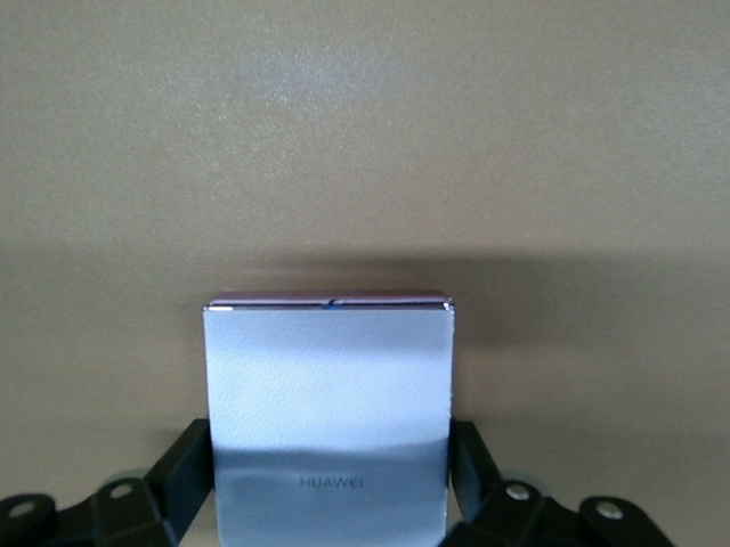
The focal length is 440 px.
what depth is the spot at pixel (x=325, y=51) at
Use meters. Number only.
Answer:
0.134
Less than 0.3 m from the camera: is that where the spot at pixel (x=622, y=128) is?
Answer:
yes
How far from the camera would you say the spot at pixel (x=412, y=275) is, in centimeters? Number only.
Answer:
14.4
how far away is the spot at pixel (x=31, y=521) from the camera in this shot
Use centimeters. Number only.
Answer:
9.6
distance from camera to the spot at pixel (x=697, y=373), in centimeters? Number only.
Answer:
14.7
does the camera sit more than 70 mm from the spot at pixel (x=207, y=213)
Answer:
yes
